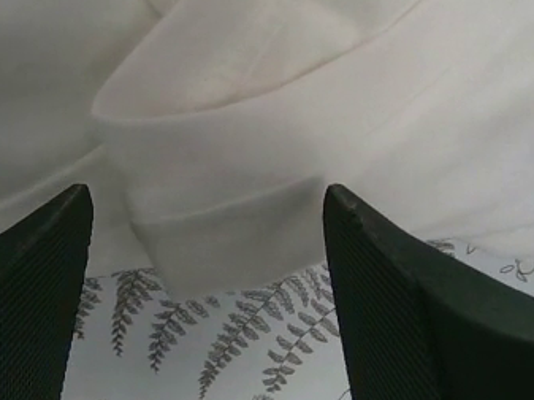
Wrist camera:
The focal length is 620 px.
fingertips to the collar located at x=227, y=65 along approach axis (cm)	2.9
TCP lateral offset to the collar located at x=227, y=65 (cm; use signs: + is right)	+0.5
